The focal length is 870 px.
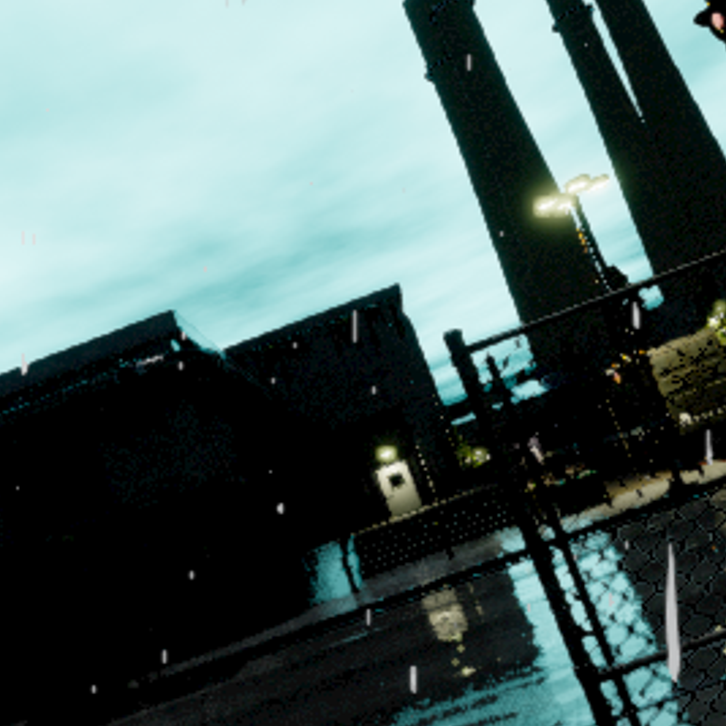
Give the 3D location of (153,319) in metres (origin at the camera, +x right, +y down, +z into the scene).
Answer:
(-6.98, -1.32, 28.25)

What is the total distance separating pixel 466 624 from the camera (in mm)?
16658

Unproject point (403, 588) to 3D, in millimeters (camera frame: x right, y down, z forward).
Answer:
(1036, 6345, 24039)

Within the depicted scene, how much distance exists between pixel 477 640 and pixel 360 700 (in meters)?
2.48

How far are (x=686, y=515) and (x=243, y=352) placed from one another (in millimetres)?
41190

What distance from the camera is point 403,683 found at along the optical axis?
13.4 metres

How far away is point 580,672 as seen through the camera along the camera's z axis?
3873 millimetres

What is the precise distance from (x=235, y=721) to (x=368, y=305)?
4500 centimetres

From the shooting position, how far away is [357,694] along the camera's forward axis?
45.1ft

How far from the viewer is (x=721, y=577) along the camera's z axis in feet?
42.7

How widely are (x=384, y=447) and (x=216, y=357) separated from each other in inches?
583

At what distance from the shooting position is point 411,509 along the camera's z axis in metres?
41.7

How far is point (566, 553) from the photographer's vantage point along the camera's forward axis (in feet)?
13.2

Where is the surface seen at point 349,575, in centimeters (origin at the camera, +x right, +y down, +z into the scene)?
(-54, 688, 2762)

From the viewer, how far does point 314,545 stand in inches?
1635

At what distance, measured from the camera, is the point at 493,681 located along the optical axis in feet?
38.2
